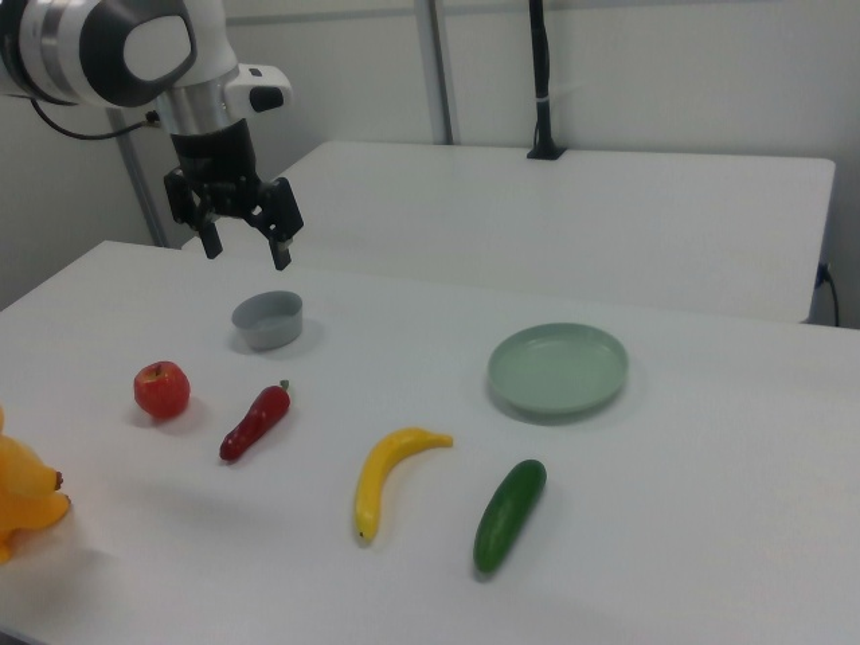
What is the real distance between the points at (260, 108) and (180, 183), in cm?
14.4
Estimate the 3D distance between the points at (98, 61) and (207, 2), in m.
0.13
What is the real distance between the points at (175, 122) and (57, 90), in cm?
11.3
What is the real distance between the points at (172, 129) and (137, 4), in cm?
13.9
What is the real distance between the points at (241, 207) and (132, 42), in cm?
22.1
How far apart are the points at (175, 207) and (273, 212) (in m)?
0.13
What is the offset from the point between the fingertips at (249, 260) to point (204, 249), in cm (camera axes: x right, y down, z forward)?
-5.0, -1.2, 0.3
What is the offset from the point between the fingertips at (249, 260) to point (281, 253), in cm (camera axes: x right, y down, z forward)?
4.3, -0.4, -3.8
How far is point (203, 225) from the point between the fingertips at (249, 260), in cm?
6.2
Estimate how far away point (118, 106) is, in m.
0.68
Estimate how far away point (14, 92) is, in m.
0.71
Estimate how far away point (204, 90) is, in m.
0.75
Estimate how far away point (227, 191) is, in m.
0.84
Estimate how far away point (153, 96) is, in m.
0.70
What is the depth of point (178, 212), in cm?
89.4
